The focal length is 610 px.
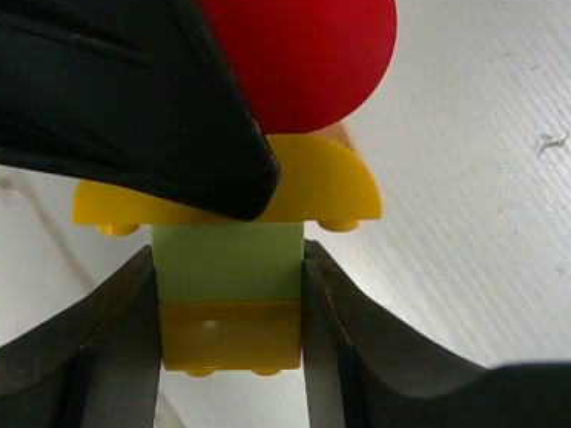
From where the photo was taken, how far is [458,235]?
0.739 feet

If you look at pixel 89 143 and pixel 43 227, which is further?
pixel 43 227

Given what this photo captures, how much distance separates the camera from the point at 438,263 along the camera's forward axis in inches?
8.98

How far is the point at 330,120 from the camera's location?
11.6cm

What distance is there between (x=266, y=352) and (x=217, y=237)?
29mm

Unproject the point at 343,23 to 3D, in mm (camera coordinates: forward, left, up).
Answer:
(108, -10, 34)

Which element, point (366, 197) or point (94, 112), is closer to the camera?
point (94, 112)

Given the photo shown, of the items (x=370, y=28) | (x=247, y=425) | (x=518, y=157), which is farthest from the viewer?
(x=247, y=425)

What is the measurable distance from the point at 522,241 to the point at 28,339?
0.180 meters

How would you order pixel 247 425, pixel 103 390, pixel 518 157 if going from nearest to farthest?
pixel 103 390 → pixel 518 157 → pixel 247 425

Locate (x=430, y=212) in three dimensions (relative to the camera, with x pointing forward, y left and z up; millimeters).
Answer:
(226, -53, 1)

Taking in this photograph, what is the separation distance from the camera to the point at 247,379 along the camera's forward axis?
0.248 metres

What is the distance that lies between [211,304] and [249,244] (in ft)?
0.053

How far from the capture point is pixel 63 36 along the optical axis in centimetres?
9.2

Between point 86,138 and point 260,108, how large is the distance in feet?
0.108

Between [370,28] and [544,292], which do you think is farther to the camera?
[544,292]

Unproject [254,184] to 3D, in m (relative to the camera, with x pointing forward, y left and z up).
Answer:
(0.112, 0.006, 0.005)

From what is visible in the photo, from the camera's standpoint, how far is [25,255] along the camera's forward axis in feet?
0.862

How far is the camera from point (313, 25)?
108 mm

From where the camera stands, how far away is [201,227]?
12.6 cm

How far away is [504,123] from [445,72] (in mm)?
27

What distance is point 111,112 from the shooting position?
101 millimetres
